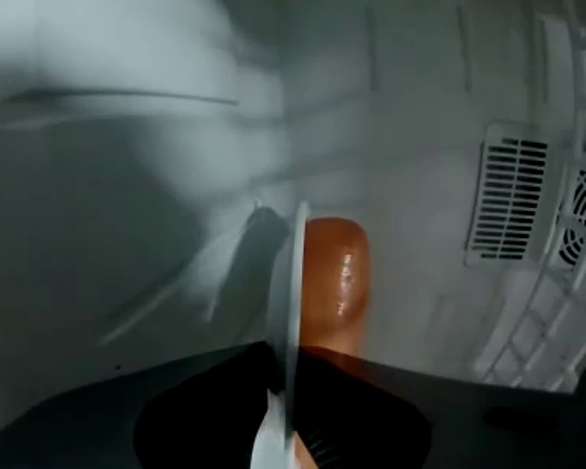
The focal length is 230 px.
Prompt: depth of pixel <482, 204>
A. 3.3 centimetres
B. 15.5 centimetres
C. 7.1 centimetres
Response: B

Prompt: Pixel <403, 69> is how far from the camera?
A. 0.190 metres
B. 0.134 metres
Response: B

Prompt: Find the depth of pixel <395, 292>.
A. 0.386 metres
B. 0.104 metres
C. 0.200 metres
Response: C

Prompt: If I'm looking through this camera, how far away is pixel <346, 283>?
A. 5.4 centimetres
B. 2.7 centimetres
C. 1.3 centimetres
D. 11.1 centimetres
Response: D

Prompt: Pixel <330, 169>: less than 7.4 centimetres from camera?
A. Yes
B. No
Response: B

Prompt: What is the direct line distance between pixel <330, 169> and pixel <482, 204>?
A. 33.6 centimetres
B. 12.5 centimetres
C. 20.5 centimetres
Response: B

